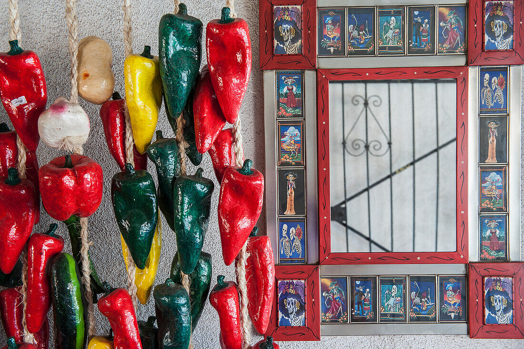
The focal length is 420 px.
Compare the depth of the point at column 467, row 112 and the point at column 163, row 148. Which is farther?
point at column 467, row 112
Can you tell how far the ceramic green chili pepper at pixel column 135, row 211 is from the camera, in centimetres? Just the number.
48.6
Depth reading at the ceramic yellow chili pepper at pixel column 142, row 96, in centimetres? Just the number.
48.4
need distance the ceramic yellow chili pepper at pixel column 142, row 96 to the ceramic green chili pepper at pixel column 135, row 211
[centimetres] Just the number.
13.4
